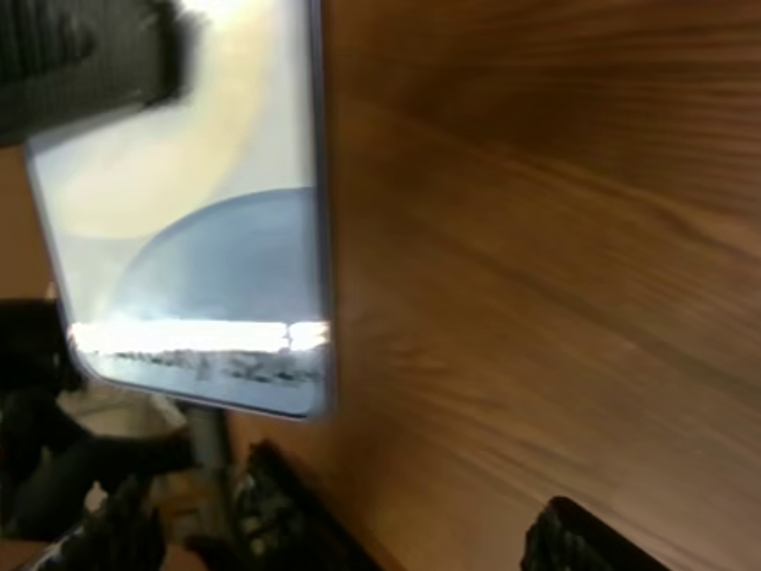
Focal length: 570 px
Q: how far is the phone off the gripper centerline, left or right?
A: About 1.5 in to the left.
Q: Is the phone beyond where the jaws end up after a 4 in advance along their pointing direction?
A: no
